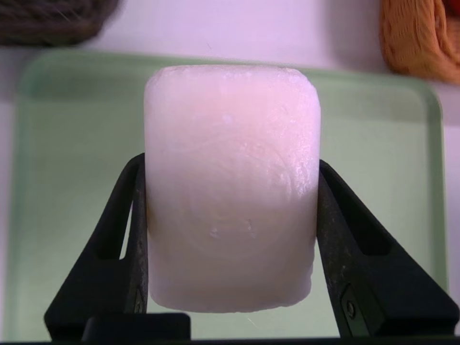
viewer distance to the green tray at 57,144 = 257 mm
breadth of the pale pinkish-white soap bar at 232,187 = 63 mm
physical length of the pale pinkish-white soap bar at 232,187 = 91 mm
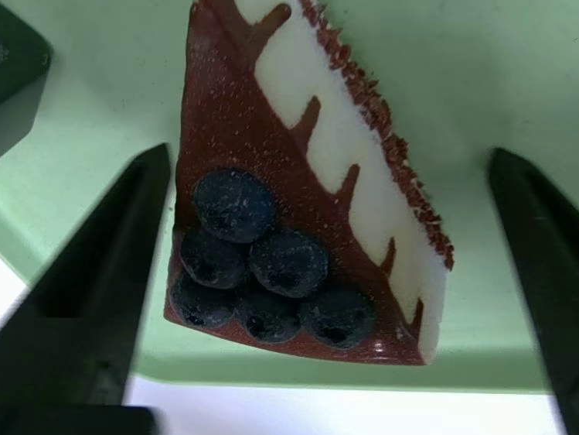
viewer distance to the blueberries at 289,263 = 96 mm
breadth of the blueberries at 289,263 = 15 mm
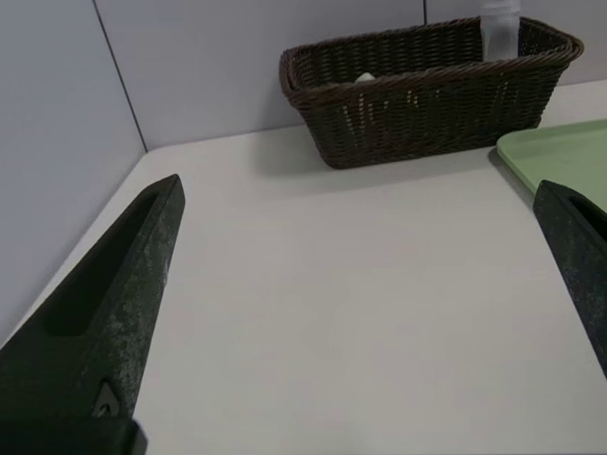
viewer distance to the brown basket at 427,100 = 454 mm
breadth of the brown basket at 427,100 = 257 mm
